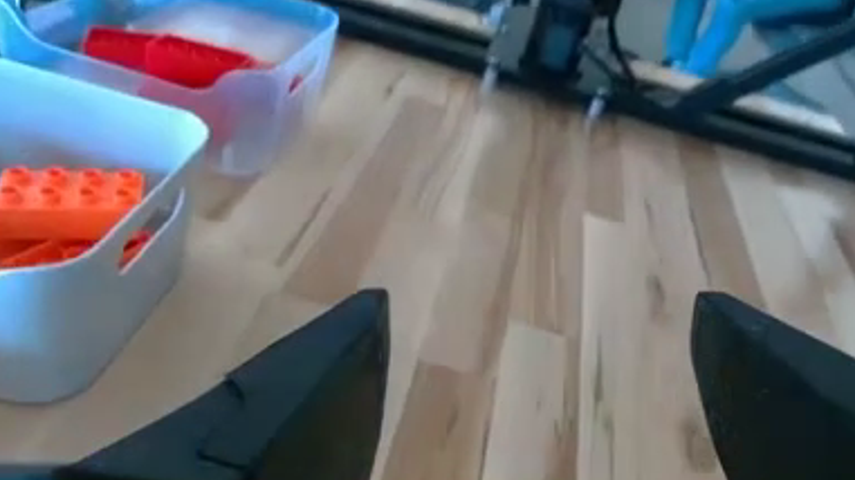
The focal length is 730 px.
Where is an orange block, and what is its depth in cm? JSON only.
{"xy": [50, 205], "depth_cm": 33.7}
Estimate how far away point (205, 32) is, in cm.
57.4
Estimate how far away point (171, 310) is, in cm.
36.5
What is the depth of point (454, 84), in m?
0.688
